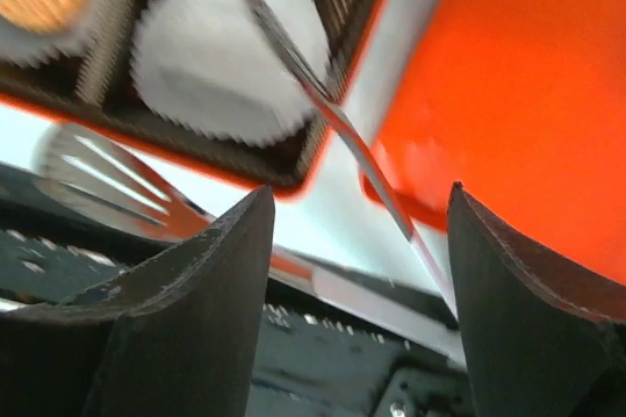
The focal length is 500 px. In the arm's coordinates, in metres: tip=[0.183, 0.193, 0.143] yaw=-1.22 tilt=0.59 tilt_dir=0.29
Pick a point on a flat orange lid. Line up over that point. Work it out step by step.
Flat orange lid: pixel (624, 76)
Going straight down, the gripper lands at: (351, 103)
Gap right in the image ≈ 0.156 m
Gap up in the image ≈ 0.014 m
Image right, in the arm's axes = (cos(yaw), sin(yaw)) = (cos(-1.22), sin(-1.22)) = (0.344, -0.939)
Image up, in the arm's axes = (-sin(yaw), cos(yaw)) = (0.939, 0.344)
Move = gap right × image right + gap up × image up = 0.156 × (0.344, -0.939) + 0.014 × (0.939, 0.344) = (0.067, -0.142) m
New position = tip + move = (0.183, 0.193) + (0.067, -0.142) = (0.250, 0.051) m
Distance to move = √(0.067² + (-0.142)²) = 0.157 m
Lined up before moving (within 0.02 m)? 0.157 ≥ 0.02, so no
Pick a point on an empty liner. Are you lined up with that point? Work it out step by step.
Empty liner: pixel (217, 52)
Going straight down, the gripper lands at: (351, 103)
Gap right in the image ≈ -0.068 m
Gap up in the image ≈ 0.029 m
Image right, in the arm's axes = (cos(yaw), sin(yaw)) = (cos(-1.22), sin(-1.22)) = (0.344, -0.939)
Image up, in the arm's axes = (-sin(yaw), cos(yaw)) = (0.939, 0.344)
Move = gap right × image right + gap up × image up = -0.068 × (0.344, -0.939) + 0.029 × (0.939, 0.344) = (0.004, 0.074) m
New position = tip + move = (0.183, 0.193) + (0.004, 0.074) = (0.187, 0.267) m
Distance to move = √(0.004² + 0.074²) = 0.074 m
Lined up (within 0.02 m)? 0.074 ≥ 0.02, so no
